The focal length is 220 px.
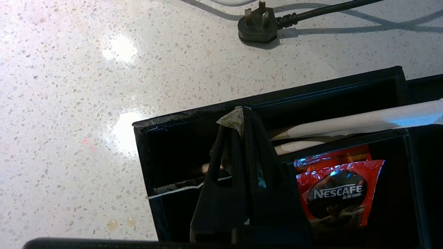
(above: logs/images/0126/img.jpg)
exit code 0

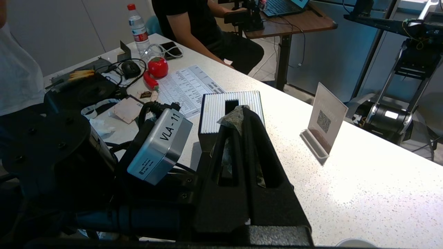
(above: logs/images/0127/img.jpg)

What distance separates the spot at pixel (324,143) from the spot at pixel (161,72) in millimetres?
633 mm.

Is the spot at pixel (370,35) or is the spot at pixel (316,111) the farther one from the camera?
The spot at pixel (370,35).

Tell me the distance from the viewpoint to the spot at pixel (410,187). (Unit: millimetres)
483 mm.

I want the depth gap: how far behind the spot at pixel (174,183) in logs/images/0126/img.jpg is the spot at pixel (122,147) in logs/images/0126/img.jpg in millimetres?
81 mm.

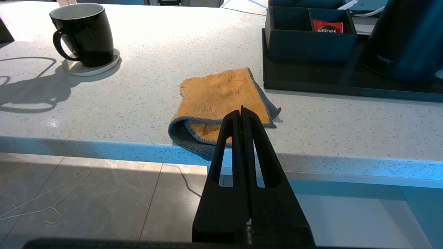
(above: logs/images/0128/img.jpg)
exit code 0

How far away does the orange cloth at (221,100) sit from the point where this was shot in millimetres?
326 mm.

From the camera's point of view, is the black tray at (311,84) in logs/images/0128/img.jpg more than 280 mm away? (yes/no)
Yes.

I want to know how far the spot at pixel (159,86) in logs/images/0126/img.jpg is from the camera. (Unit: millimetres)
221 mm.

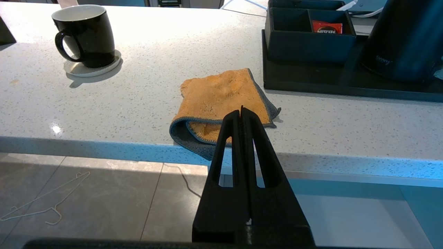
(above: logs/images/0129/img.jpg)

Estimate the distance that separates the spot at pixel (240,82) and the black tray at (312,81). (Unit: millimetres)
135 mm.

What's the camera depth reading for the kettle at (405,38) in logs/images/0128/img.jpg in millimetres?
373 mm.

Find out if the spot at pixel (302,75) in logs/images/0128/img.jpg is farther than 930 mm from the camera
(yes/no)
No.

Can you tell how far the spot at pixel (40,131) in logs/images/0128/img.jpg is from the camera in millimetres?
309 mm.

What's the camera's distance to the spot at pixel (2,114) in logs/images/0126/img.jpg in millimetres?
208 mm.

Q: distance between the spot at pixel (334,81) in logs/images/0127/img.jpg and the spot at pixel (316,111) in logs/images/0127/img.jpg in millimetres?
1492 mm.

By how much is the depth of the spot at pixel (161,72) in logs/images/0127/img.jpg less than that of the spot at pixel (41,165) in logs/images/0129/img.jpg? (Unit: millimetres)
433 mm.

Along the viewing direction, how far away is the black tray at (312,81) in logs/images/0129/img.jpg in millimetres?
401 mm.

